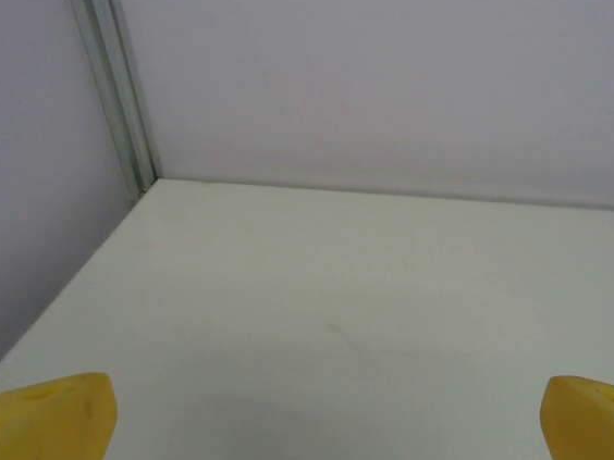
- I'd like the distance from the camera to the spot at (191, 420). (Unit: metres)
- Approx. 0.265 metres.
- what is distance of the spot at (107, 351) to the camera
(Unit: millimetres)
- Approx. 309 millimetres.
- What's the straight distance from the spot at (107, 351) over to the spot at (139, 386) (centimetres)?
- Approx. 4.3 centimetres.
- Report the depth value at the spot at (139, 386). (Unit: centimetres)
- Approx. 28.6 centimetres.
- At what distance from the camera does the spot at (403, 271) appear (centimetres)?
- Approx. 37.4 centimetres.
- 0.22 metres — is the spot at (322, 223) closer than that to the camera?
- No.
